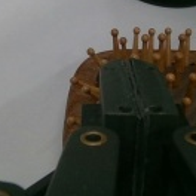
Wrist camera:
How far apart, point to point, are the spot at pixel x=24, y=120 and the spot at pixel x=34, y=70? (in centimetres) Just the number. 2.7
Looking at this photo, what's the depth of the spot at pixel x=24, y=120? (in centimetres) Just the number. 14.4
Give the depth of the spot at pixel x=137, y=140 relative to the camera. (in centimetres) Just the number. 7.8
